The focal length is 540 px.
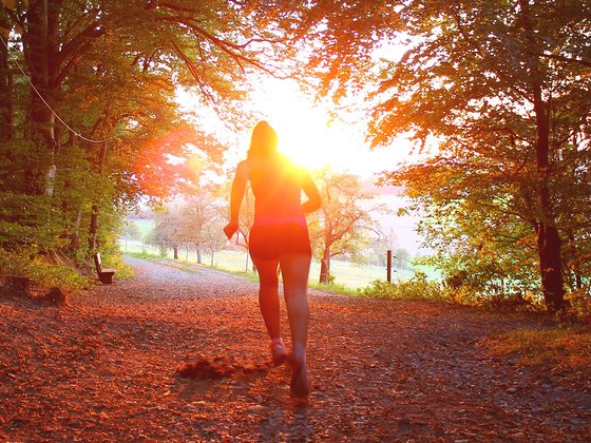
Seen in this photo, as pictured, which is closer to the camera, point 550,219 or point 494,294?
point 550,219

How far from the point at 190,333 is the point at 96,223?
14.9m

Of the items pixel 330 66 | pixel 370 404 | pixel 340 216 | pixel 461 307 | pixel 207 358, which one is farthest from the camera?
pixel 340 216

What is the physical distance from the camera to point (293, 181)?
4.14 meters

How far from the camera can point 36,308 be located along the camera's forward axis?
253 inches

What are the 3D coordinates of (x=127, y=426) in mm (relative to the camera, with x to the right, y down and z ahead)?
(-1034, 1257, 3209)

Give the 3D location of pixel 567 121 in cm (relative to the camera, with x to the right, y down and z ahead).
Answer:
(449, -166, 938)

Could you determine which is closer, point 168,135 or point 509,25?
point 509,25

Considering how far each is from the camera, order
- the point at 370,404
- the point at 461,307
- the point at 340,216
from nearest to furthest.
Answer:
the point at 370,404 < the point at 461,307 < the point at 340,216

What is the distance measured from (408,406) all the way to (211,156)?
1982cm

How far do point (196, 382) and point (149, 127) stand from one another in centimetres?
1652

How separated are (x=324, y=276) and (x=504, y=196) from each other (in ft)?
61.3

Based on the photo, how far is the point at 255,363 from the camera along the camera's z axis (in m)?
4.66

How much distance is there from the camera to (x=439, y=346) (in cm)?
605

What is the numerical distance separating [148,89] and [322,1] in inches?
317

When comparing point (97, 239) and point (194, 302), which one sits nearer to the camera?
point (194, 302)

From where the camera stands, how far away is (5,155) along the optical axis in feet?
38.0

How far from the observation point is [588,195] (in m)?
7.25

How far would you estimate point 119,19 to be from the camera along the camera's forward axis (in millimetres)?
11328

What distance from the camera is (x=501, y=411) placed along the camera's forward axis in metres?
3.65

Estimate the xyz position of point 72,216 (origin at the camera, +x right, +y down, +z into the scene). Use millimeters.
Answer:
(-5483, -116, 12737)

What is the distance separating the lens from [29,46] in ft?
41.8

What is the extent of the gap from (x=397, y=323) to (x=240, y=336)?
8.80 ft
